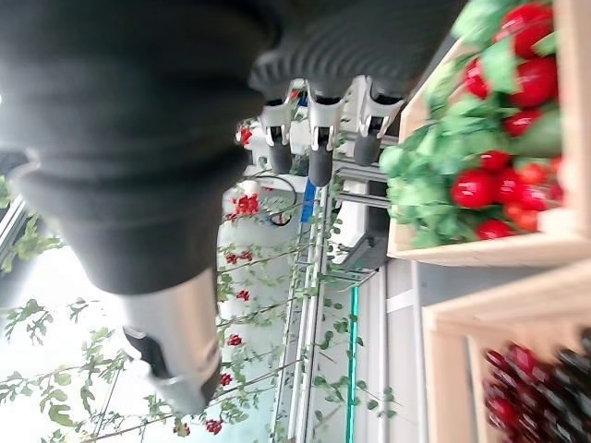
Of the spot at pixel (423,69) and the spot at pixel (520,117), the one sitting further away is the spot at pixel (520,117).
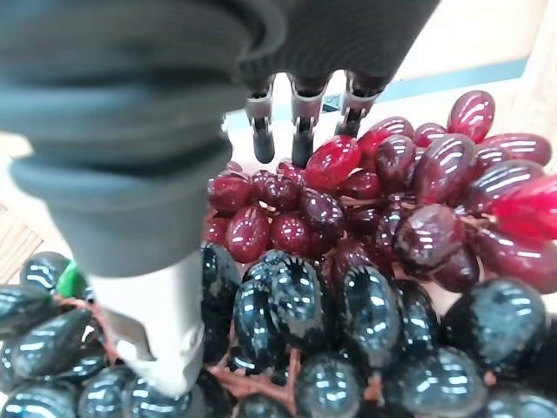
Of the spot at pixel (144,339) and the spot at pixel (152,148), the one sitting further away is the spot at pixel (144,339).
